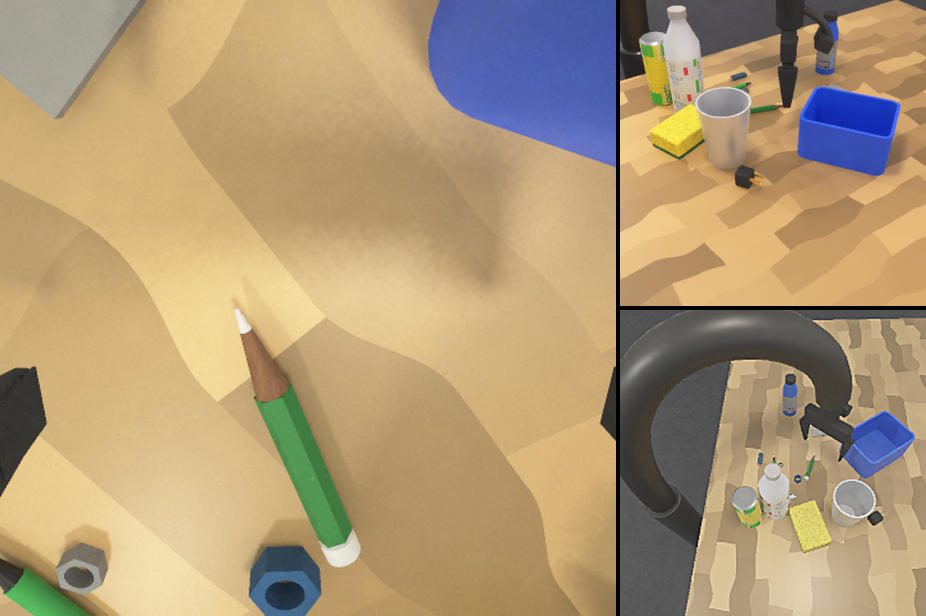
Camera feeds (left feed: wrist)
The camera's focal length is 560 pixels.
(1) Measure how far the pencil seen at [299, 451] is from the gripper's fingertips. Answer in centimeters.
Solution: 5.4
(2) In this picture, how far from the camera is the nut seen at [285, 593]? Answer in centimeters.
Solution: 17.9
(3) From the hand camera, give the nut seen at [285, 593]'s vertical offset from the gripper centerline. Answer in centimeters. Count up as positive.
Solution: -9.8
